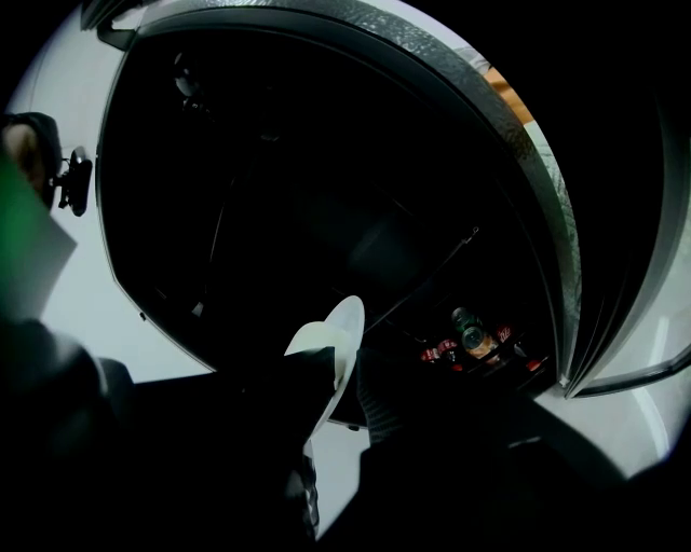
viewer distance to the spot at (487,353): 27.8 cm
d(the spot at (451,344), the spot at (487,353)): 9.8 cm
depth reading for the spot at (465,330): 32.1 cm
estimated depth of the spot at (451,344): 36.7 cm
